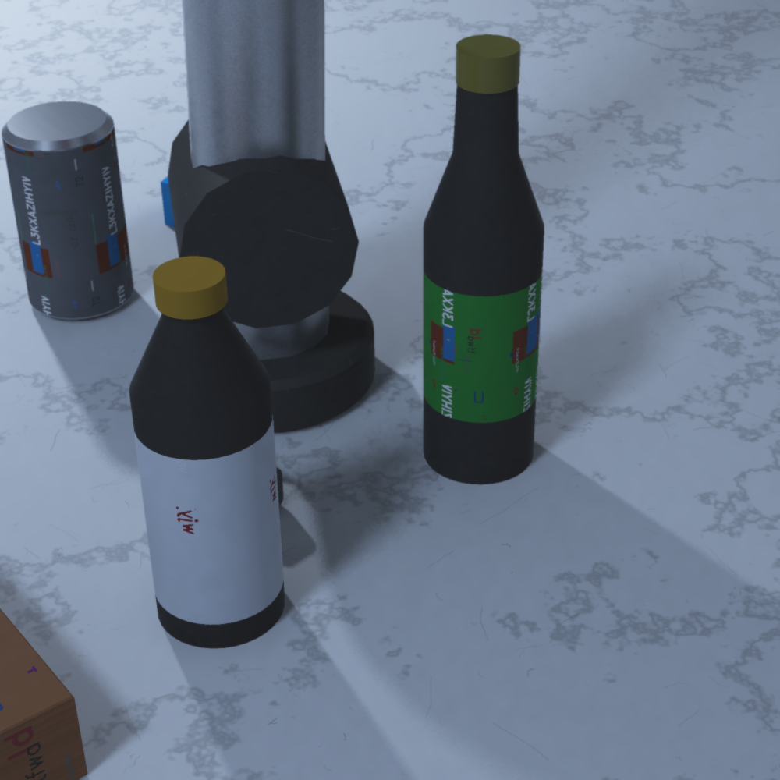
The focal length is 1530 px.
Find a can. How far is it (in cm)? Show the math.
Pixel: (69, 209)
Opposite edges: (54, 102), (85, 320)
Size in the image = √((85 - 54)² + (320 - 102)²) = 220 px
Physical size ≈ 13.3 cm
Distance = focal length · physical size / size in the image = 1530 · 13.3 / 220 = 92.5 cm
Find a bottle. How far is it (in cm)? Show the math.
Pixel: (482, 281)
Opposite edges: (479, 484), (487, 34)
Size in the image = √((487 - 479)² + (484 - 34)²) = 450 px
Physical size ≈ 23.5 cm
Distance = focal length · physical size / size in the image = 1530 · 23.5 / 450 = 79.9 cm
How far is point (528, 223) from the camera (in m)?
0.738
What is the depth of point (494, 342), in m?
0.760
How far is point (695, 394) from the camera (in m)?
0.877
